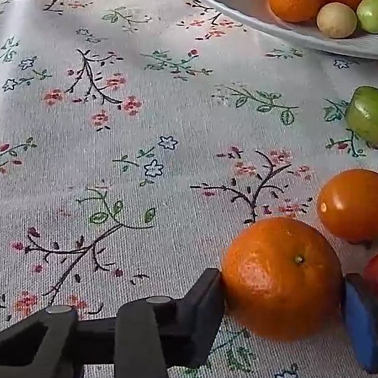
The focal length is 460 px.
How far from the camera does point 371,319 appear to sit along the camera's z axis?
0.104 metres

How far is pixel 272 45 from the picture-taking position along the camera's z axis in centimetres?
27.7

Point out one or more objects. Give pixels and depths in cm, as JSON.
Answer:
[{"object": "matte green fruit", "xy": [376, 114], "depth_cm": 21.2}, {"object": "dimpled mandarin", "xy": [282, 278], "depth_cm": 13.8}, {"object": "smooth orange tomato", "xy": [356, 204], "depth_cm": 17.4}]

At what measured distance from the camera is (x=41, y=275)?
0.576 ft

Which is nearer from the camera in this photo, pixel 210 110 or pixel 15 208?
pixel 15 208

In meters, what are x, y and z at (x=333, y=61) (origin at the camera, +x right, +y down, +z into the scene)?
(0.088, -0.079, 0.267)

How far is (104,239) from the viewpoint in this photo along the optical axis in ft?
0.612

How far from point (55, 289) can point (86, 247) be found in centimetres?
2.3

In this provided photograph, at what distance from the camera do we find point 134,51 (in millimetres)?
269

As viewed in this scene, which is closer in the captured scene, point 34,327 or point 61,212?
point 34,327

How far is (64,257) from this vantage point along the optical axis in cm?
18.1

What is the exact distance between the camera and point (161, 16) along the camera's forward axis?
0.302m

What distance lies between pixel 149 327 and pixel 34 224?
0.361ft

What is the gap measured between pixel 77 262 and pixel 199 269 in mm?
49

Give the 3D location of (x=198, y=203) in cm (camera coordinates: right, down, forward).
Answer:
(0.4, 0.6, 19.7)

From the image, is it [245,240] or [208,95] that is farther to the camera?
[208,95]

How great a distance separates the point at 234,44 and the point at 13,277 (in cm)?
18.9

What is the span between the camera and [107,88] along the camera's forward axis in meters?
0.240
